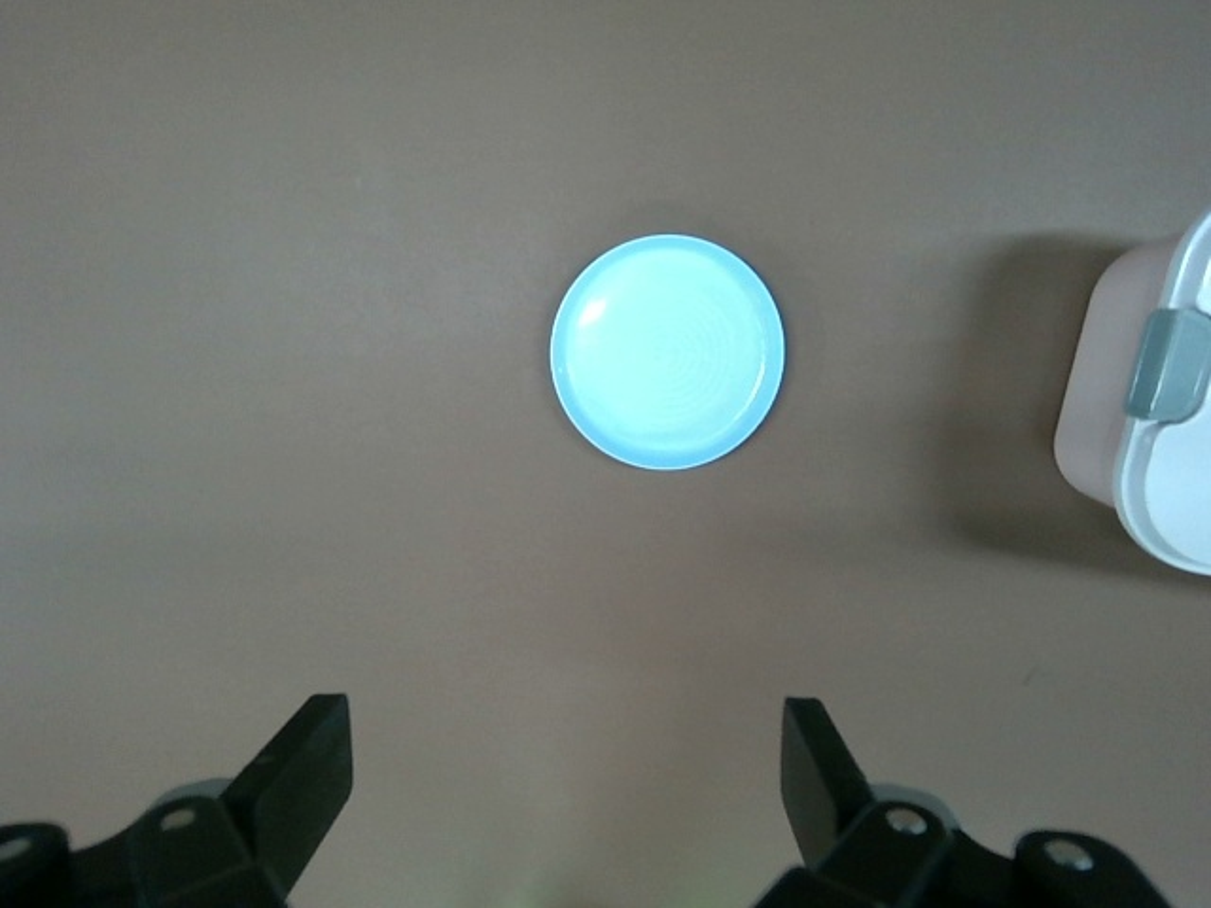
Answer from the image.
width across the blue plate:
18.5 cm.
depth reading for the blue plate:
59.2 cm.
